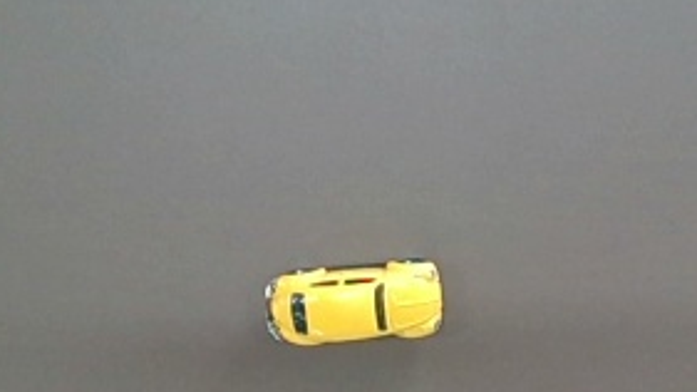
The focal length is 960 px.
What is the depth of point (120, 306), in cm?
61.6
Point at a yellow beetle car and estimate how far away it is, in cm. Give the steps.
Pixel: (341, 303)
Edges: (265, 306), (441, 297)
Size in pixels = √((441 − 265)² + (306 − 297)²) = 176 px
Real size ≈ 10.8 cm
Distance = focal length × real size ÷ size in pixels = 960 × 10.8 ÷ 176 = 58.9 cm
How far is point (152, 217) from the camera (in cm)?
60.6
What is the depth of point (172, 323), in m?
0.619
